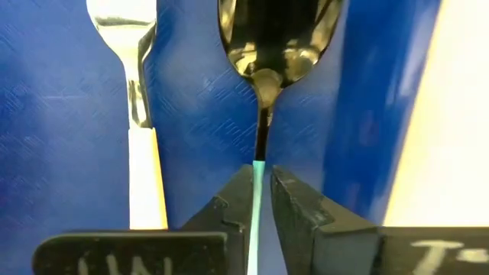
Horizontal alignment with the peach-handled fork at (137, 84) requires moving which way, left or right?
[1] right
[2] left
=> 2
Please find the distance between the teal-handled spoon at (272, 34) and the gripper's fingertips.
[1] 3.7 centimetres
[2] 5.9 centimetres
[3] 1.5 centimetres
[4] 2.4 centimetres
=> 2
